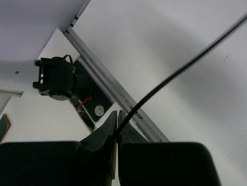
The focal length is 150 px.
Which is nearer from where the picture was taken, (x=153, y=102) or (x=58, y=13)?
(x=153, y=102)

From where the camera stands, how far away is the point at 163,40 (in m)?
0.338

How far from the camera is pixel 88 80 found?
0.413 m

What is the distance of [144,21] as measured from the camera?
369mm

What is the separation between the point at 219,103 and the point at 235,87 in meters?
0.037

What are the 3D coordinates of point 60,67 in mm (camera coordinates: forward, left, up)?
(317, 133, 54)

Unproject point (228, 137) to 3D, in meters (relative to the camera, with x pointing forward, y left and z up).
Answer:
(0.254, -0.177, -0.073)

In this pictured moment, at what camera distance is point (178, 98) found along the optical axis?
1.002 ft

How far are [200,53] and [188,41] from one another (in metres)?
0.036

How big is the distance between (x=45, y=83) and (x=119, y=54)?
0.190m

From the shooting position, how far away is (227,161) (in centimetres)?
25.1

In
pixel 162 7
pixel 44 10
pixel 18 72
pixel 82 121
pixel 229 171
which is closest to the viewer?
pixel 229 171

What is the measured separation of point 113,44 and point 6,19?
336 mm

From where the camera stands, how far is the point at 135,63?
367 mm

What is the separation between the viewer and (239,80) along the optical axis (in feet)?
0.846

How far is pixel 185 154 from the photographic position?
0.031 meters

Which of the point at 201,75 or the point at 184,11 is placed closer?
the point at 201,75
